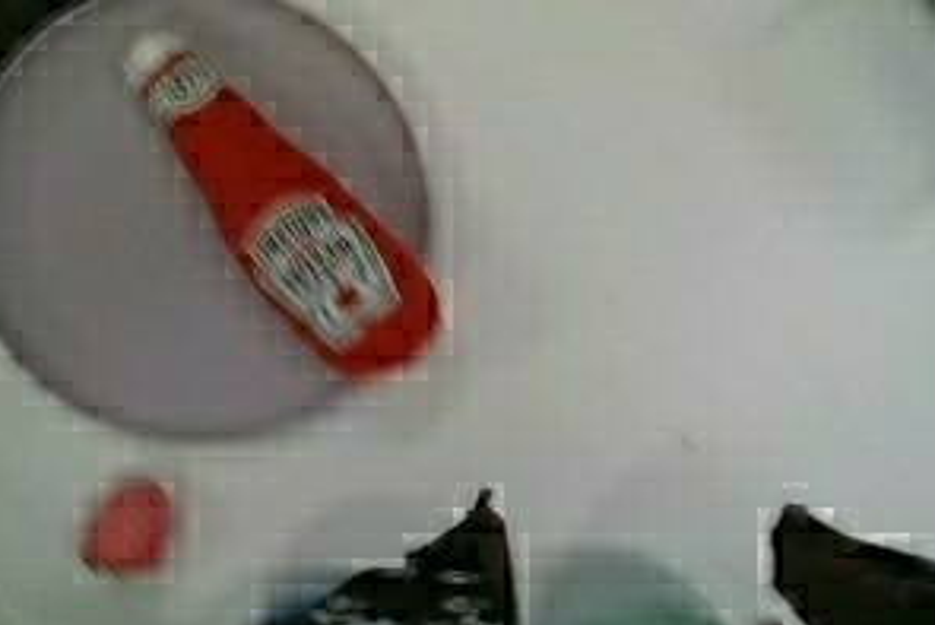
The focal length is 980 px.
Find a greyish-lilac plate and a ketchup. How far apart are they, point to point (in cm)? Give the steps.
Greyish-lilac plate: pixel (68, 271), depth ~ 52.9 cm
Ketchup: pixel (283, 239), depth ~ 49.7 cm
Gap in the image plane ~ 12.2 cm
Depth gap = 52.9 - 49.7 = 3.2 cm
Straight-line distance = sqrt(gap in the image plane**2 + depth gap**2) = sqrt(12.2**2 + 3.2**2) = 12.6 cm
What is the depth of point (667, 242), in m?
0.55
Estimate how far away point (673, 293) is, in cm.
55.4
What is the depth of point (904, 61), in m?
0.56
